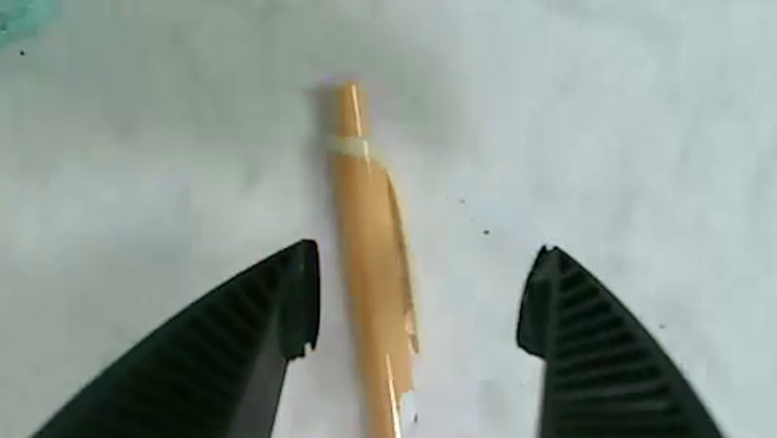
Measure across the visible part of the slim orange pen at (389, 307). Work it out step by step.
True size ≈ 1.6 cm
Endpoints: (350, 313), (415, 304)
Size in the image = sqrt((415 - 350)^2 + (313 - 304)^2) = 66 px
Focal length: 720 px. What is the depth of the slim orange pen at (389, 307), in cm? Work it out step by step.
Depth = focal length * true size / size in the image = 720 * 1.6 / 66 = 17.5 cm
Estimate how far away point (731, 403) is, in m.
0.192
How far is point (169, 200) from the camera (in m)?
0.172
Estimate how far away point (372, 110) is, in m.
0.173
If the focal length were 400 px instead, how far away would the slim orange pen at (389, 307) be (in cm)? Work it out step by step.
Depth = focal length * true size / size in the image = 400 * 1.6 / 66 = 9.7 cm
